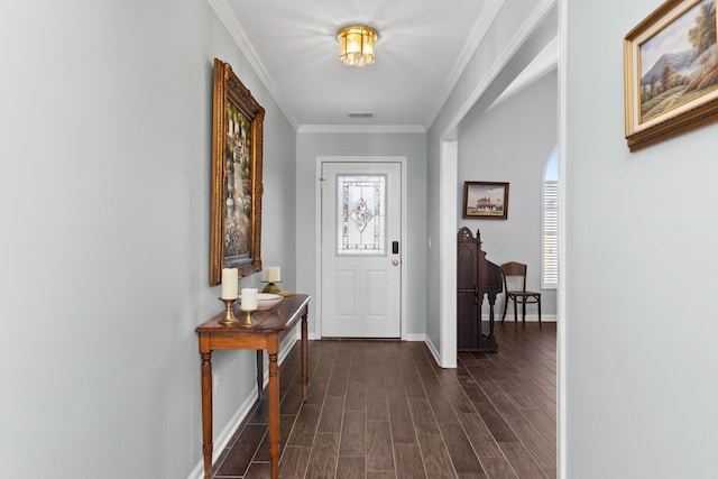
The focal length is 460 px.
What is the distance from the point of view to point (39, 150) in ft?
3.80

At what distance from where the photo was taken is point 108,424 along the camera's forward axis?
1488 mm

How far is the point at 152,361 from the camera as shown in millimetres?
1774

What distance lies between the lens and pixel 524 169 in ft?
21.0

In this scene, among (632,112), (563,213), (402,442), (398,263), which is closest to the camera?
(632,112)

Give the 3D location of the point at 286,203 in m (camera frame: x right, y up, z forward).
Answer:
(-0.74, 0.37, 4.72)

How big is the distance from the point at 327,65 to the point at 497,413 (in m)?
2.76

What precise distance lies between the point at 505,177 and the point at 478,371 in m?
3.25

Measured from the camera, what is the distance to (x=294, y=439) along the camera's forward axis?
2.70m

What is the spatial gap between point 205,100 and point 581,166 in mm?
1770

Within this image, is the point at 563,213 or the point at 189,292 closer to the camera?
the point at 563,213

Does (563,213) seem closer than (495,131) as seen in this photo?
Yes

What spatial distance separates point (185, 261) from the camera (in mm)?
2092

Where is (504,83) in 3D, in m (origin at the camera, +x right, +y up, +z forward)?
(0.86, 0.93, 2.73)

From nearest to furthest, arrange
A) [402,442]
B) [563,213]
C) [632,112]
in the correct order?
[632,112], [563,213], [402,442]

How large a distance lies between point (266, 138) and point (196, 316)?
6.41 ft

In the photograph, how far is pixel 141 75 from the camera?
1.68m

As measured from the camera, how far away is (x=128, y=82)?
1.58 m

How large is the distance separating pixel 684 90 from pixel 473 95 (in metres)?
2.08

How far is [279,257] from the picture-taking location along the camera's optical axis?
4.34 metres

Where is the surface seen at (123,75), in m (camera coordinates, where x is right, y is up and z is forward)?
(-0.80, 0.55, 1.56)

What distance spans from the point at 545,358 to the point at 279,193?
3041 millimetres
